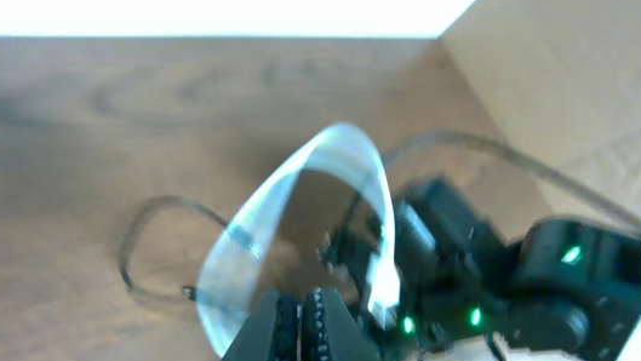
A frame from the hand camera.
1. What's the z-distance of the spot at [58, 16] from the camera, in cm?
43.4 centimetres
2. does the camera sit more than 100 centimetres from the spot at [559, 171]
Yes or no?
No
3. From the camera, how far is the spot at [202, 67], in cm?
54.9 centimetres
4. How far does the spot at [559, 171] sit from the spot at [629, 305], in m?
0.735 metres
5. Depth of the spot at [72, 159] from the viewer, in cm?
39.3 centimetres
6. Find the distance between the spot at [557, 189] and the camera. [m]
0.869 metres
